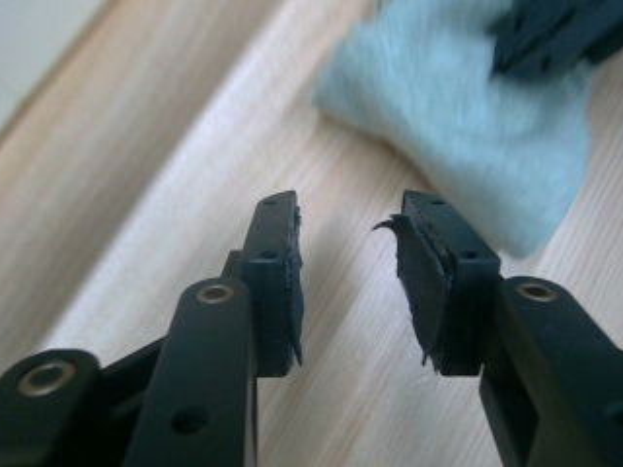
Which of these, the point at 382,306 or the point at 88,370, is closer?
the point at 88,370

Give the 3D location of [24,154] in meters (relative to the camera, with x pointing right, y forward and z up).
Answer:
(-0.084, 0.125, 0.023)

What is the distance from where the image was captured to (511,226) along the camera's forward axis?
0.119 meters

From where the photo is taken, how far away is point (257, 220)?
93mm

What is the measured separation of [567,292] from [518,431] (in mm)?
25

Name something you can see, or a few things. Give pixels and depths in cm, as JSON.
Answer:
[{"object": "cloth", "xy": [470, 107], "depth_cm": 11.8}]

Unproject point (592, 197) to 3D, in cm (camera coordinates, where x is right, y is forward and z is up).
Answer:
(9.8, 14.5, 1.3)

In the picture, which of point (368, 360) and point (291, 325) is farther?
point (368, 360)

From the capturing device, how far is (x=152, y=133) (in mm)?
130

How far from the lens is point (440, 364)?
0.083 meters

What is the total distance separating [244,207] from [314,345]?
47 mm

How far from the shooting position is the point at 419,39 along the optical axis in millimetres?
116

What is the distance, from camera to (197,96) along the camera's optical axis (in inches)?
5.27

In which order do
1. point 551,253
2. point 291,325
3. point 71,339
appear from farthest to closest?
point 551,253 > point 71,339 > point 291,325

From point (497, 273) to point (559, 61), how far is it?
0.245 feet

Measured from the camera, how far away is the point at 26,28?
0.353ft

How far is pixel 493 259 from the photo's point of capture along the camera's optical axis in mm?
75

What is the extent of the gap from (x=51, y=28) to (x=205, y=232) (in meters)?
0.069
